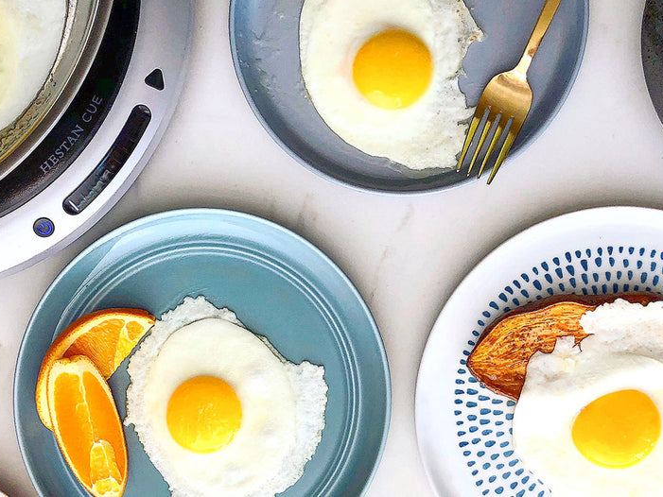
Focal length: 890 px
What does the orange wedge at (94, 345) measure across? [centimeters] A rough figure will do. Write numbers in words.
Three centimetres
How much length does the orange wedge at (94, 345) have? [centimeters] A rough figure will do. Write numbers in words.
Seven centimetres
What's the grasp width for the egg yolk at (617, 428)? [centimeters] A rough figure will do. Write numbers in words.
Five centimetres
